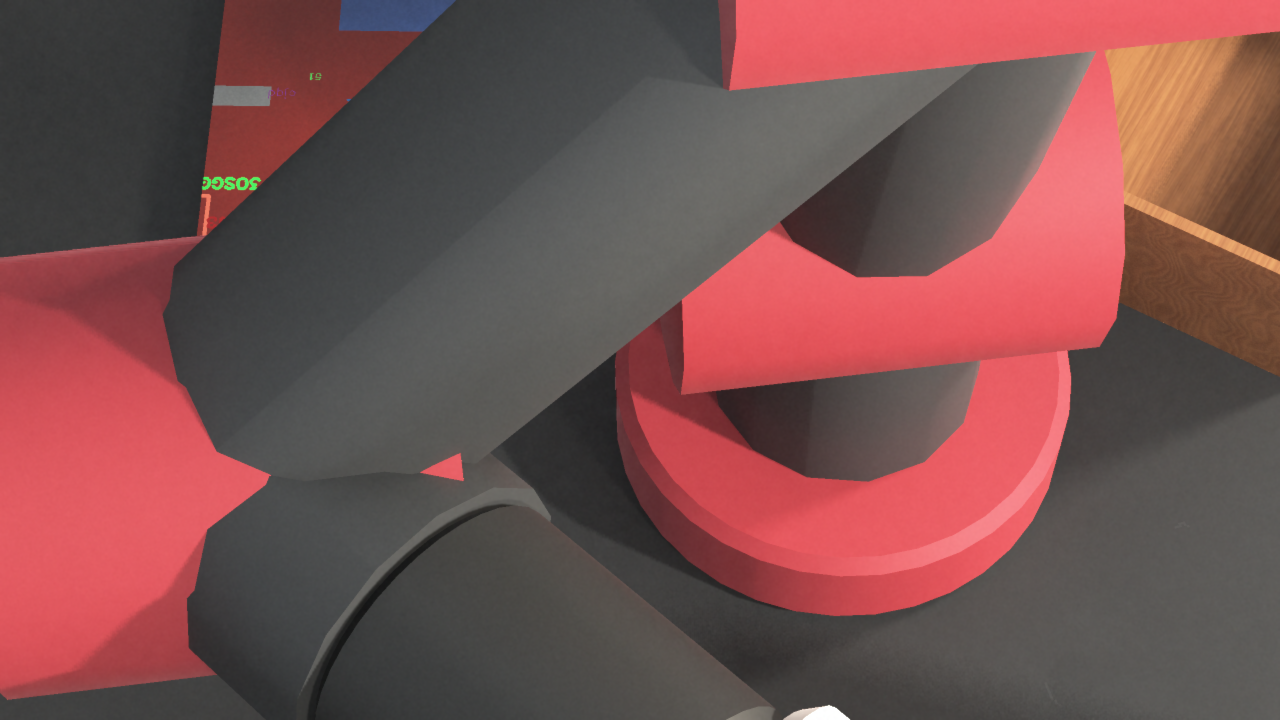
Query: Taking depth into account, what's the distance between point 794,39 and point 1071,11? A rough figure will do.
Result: 0.05 meters
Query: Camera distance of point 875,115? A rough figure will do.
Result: 0.52 meters
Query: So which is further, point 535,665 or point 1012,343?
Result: Point 1012,343
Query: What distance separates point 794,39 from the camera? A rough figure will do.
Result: 0.48 meters
